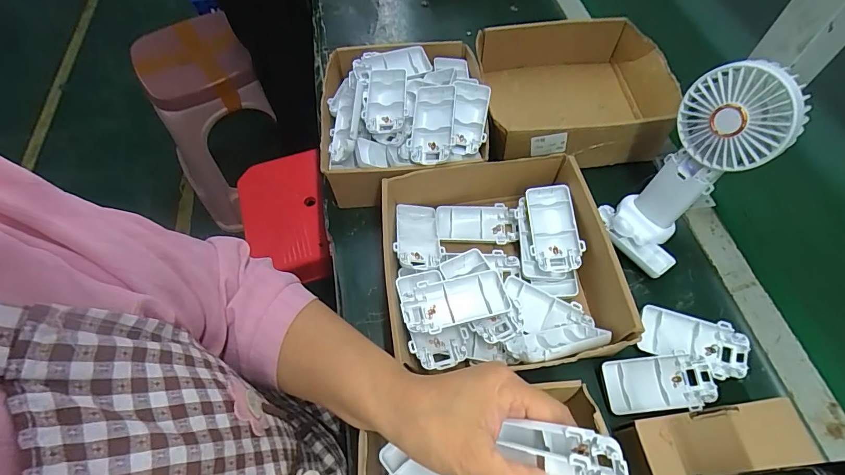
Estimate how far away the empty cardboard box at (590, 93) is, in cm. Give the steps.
Opposite edges: (482, 79), (677, 81)
Physical span ≈ 25.3 cm
Span in the image = √((677 − 482)² + (81 − 79)²) = 195 px
Focal length ≈ 420 px
Distance = focal length × physical span ÷ span in the image = 420 × 25.3 ÷ 195 = 54.5 cm
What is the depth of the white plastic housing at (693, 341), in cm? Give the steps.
Opposite edges: (636, 344), (749, 368)
Physical span ≈ 10.9 cm
Span in the image = √((749 − 636)² + (368 − 344)²) = 116 px
Distance = focal length × physical span ÷ span in the image = 420 × 10.9 ÷ 116 = 39.5 cm
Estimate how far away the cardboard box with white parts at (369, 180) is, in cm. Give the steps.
Opposite edges: (375, 44), (375, 206)
Physical span ≈ 19.8 cm
Span in the image = 206 − 44 = 162 px
Distance = focal length × physical span ÷ span in the image = 420 × 19.8 ÷ 162 = 51.3 cm
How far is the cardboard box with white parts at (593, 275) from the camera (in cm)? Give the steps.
Opposite edges: (383, 262), (620, 263)
Physical span ≈ 23.7 cm
Span in the image = √((620 − 383)² + (263 − 262)²) = 237 px
Distance = focal length × physical span ÷ span in the image = 420 × 23.7 ÷ 237 = 42.0 cm
